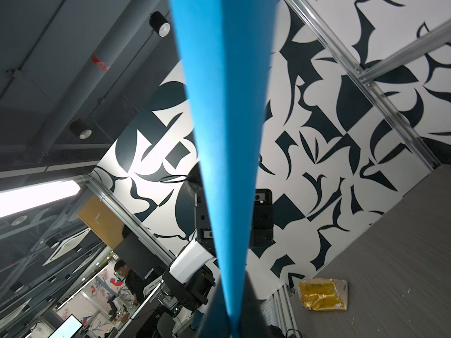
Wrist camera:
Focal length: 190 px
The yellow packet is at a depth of 63 cm.
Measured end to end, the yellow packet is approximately 16 cm.
